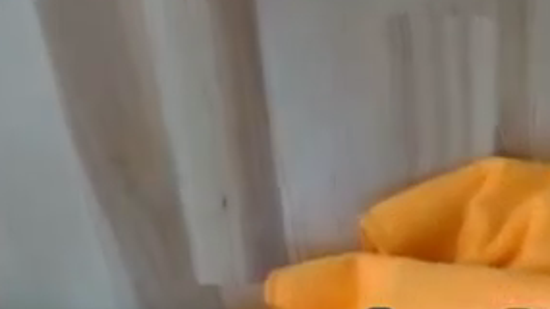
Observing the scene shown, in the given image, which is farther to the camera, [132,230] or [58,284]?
[58,284]

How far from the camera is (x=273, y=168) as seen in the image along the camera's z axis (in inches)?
10.31

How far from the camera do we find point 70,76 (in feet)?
0.901

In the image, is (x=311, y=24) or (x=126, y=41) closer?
(x=311, y=24)

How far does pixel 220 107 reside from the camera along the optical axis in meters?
0.260

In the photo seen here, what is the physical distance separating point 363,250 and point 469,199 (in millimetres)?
54

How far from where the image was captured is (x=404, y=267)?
0.217 m

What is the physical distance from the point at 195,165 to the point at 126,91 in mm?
39

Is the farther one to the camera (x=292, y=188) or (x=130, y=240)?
(x=130, y=240)

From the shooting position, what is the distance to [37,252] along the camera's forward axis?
311mm

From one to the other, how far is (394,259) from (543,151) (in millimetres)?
71

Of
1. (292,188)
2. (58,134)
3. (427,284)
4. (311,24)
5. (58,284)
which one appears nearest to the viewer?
(427,284)

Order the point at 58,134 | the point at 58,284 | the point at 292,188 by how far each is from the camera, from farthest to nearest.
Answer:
1. the point at 58,284
2. the point at 58,134
3. the point at 292,188

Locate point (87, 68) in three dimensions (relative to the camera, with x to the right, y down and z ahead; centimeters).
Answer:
(-7.2, -3.3, 27.1)

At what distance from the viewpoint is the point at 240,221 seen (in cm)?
27.5

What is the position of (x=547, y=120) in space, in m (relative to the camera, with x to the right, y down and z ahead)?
(0.101, -0.013, 0.222)

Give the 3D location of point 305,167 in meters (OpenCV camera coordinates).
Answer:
(0.013, 0.005, 0.257)

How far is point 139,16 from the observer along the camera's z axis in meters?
0.257

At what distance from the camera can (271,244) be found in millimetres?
274

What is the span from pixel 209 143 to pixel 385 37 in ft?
0.276

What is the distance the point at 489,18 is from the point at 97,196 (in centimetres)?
18.1

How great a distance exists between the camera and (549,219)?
19.6cm
